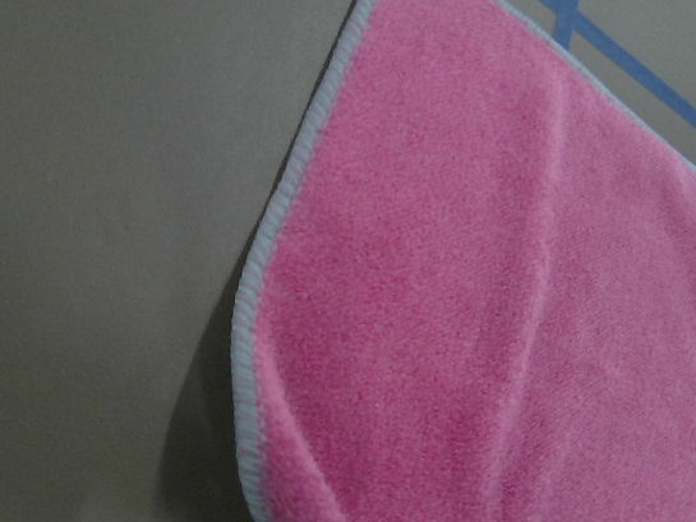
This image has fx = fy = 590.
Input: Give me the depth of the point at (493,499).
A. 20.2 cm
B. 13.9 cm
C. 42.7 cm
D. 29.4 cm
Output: A.
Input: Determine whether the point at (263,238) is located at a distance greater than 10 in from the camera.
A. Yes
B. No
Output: B.
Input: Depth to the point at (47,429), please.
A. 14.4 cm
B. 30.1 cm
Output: A.
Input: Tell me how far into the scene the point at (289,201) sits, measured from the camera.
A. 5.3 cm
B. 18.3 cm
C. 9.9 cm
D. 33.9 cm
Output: B.
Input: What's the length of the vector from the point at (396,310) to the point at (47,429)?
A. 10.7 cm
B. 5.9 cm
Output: A.
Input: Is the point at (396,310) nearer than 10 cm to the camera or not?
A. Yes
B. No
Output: B.
